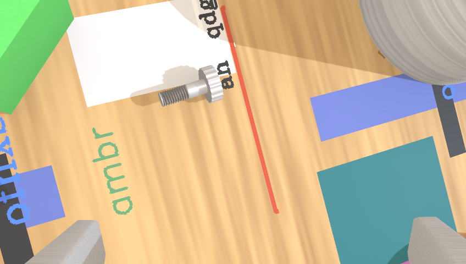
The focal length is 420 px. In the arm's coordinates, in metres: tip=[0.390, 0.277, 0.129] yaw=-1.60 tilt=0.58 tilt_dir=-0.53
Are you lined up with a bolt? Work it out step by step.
Bolt: at (196, 88)
Where the gripper would land: (193, 199)
Gap right in the image ≈ 0.000 m
Gap up in the image ≈ 0.043 m
Image right, in the arm's axes = (cos(yaw), sin(yaw)) = (cos(-1.60), sin(-1.60)) = (-0.029, -1.000)
Image up, in the arm's axes = (-sin(yaw), cos(yaw)) = (1.000, -0.029)
Move = gap right × image right + gap up × image up = 0.000 × (-0.029, -1.000) + 0.043 × (1.000, -0.029) = (0.043, -0.001) m
New position = tip + move = (0.390, 0.277) + (0.043, -0.001) = (0.433, 0.276) m
Distance to move = √(0.043² + (-0.001)²) = 0.043 m
Lined up (within 0.02 m)? 0.043 ≥ 0.02, so no
